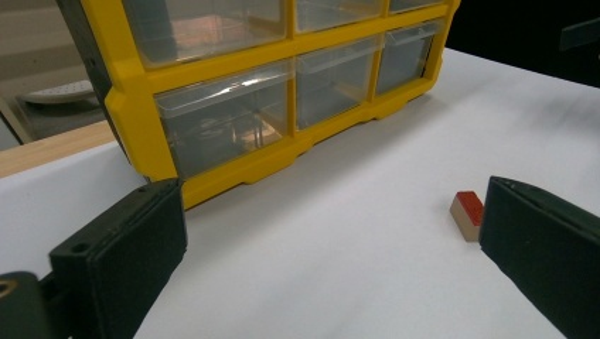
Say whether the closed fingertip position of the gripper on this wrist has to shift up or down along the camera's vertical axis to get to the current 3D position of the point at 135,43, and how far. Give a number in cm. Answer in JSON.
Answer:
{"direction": "up", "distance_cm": 8.2}

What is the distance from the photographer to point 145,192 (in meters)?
0.080

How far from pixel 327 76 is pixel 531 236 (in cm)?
25.7

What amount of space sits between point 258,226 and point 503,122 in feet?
1.119

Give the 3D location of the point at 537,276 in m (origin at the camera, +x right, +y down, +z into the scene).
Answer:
(0.057, 0.026, 0.073)

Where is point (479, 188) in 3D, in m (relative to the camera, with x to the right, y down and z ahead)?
(0.171, 0.018, 0.293)

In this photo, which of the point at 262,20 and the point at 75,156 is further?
the point at 75,156

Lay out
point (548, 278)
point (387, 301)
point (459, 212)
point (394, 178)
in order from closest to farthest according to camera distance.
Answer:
point (548, 278)
point (387, 301)
point (459, 212)
point (394, 178)

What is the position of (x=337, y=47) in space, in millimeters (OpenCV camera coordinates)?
(34, -112, 281)

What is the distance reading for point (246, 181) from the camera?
0.284 m

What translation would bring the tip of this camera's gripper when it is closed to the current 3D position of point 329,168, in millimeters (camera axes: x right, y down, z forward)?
(19, -8, 197)

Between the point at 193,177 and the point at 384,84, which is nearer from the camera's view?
the point at 193,177

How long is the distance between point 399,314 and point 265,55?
0.207 meters

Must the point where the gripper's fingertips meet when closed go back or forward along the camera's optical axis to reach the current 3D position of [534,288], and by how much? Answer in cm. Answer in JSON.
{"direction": "back", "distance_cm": 3.9}

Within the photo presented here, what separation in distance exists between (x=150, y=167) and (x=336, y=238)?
14.7 cm

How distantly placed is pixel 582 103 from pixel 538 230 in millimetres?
502

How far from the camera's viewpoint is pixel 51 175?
29.8 cm

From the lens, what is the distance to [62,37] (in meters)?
1.051

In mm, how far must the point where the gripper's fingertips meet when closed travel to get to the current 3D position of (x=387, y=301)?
130

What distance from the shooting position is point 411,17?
335 mm

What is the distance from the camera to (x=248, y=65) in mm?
230

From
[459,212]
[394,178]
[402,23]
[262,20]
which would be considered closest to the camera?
[262,20]

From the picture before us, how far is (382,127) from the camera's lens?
1.222 ft

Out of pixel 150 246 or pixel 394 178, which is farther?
pixel 394 178

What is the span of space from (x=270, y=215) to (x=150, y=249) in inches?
7.50

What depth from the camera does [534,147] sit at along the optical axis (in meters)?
0.346

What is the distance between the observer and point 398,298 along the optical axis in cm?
20.6
